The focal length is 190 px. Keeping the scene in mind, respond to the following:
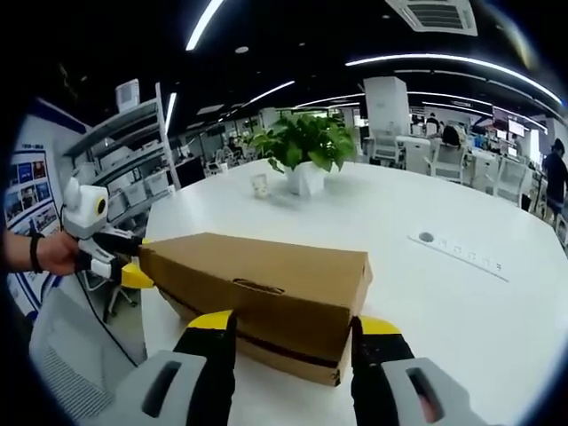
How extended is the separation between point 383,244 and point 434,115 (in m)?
6.707

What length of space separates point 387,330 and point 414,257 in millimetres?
305

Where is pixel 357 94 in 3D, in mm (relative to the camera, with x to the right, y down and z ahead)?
(1946, -4110, 4420)

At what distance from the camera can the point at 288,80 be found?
3.997 meters

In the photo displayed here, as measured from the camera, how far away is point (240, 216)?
0.609m

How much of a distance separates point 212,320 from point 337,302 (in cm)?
7.0

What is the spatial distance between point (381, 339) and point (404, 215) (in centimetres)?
48.0

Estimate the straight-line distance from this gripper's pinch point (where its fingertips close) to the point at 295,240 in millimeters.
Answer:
310

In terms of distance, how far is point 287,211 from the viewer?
23.05 inches

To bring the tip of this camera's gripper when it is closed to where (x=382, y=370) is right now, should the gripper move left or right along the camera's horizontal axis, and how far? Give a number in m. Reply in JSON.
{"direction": "right", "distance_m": 0.023}

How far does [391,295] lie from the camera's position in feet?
0.848

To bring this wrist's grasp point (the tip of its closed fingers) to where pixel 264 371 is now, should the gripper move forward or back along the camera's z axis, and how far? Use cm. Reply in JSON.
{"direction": "forward", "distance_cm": 5.9}

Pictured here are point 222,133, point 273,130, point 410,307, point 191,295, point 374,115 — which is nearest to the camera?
point 191,295

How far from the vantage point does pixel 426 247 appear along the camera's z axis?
0.333 meters

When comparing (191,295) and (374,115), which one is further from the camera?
(374,115)

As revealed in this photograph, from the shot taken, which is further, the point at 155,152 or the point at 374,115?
the point at 374,115

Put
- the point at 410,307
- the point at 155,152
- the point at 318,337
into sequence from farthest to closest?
the point at 155,152 → the point at 410,307 → the point at 318,337

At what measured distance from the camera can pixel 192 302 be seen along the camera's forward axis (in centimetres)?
15.0

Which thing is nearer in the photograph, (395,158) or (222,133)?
(395,158)

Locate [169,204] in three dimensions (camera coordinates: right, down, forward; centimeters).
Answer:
(-77.2, -15.2, 98.5)

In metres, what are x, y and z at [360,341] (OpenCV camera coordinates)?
(0.033, 0.056, 0.077)

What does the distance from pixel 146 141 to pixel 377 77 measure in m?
6.004

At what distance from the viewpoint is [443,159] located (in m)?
1.625

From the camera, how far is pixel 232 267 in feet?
0.460

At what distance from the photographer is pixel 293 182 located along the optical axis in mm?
684

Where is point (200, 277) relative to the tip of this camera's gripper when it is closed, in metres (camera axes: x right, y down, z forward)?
(-0.086, -0.017, 0.005)

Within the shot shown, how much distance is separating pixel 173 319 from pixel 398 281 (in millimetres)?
409
